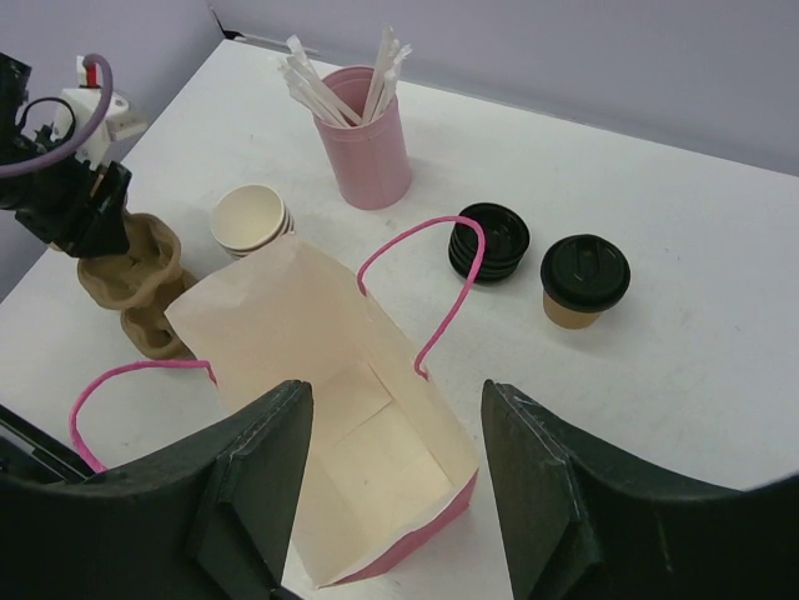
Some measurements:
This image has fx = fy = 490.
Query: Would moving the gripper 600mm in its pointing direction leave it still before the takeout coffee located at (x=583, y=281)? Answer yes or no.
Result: no
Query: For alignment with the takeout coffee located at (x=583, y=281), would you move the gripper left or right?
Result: right
